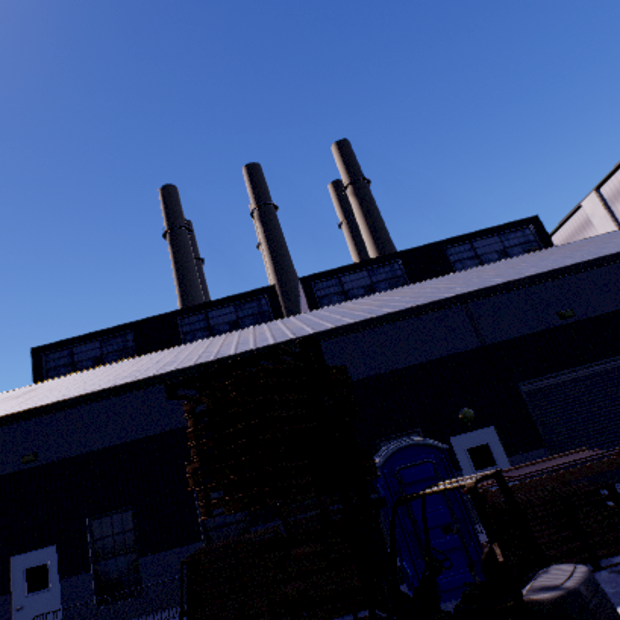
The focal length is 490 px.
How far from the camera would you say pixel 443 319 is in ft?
57.6

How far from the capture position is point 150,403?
1629 centimetres

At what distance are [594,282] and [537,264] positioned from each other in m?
5.94

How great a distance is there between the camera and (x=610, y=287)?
18.1 m

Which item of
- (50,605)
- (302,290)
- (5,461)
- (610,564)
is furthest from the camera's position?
(302,290)

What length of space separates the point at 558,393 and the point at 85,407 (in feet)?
52.0

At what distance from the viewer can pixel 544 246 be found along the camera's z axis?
21931 millimetres

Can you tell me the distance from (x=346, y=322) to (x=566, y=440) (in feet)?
31.5

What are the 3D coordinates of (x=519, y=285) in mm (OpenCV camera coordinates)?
(4567, -570, 11352)

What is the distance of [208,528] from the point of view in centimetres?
1524

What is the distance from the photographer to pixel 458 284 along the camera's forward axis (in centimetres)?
1369

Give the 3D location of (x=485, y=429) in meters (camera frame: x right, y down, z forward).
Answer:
(5.48, 3.78, 16.42)

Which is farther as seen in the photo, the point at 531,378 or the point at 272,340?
the point at 531,378

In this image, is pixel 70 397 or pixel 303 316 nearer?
pixel 70 397

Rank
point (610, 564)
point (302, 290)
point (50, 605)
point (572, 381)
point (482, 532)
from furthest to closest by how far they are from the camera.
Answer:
point (302, 290) > point (572, 381) > point (50, 605) > point (482, 532) > point (610, 564)

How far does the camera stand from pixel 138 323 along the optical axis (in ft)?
66.8

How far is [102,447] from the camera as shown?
51.7 feet

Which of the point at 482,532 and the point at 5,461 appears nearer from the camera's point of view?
the point at 482,532

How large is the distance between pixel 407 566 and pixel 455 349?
8.12m

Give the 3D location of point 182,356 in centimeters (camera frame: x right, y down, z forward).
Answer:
(-352, 126, 1296)

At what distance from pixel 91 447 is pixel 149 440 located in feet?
6.43

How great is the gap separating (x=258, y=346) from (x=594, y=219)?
52.8 ft

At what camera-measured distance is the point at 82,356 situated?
20.0 m
